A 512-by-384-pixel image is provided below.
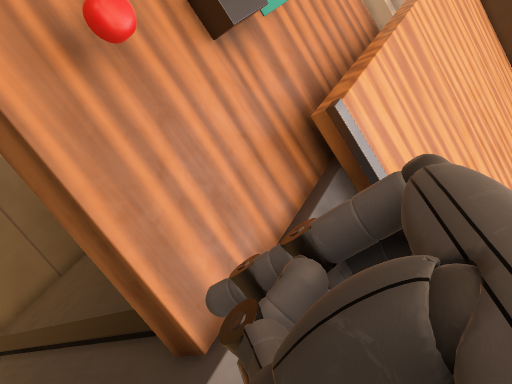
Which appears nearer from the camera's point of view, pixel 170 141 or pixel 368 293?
pixel 368 293

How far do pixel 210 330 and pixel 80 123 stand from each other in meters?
0.23

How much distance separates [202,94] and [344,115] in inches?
7.04

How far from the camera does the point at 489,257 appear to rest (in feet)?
0.25

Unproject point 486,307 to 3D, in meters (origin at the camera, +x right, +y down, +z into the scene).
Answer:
(0.034, 0.017, 0.069)

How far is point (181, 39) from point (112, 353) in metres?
0.40

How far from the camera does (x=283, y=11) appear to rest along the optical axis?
2.441 feet

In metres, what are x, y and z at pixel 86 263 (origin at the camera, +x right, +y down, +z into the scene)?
(-0.416, 0.175, 1.161)

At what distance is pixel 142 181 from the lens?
46.4 cm

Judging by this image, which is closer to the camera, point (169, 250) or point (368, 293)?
point (368, 293)

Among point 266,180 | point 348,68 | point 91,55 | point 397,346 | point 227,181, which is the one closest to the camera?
point 397,346

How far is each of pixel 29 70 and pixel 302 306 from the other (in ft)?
1.26

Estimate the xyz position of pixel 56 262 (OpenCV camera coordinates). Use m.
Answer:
(-0.509, 0.180, 1.209)

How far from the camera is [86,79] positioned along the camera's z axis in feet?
1.48

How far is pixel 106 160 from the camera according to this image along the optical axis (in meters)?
0.44

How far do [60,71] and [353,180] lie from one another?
1.372 feet

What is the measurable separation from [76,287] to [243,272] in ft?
3.17

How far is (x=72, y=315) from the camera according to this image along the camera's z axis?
849mm

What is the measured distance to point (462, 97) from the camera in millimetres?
1025

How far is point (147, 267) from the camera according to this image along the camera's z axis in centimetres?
44.1

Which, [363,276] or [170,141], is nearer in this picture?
[363,276]

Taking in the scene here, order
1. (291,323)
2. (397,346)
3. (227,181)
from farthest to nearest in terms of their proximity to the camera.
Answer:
(227,181) > (291,323) > (397,346)

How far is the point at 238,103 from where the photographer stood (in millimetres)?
602
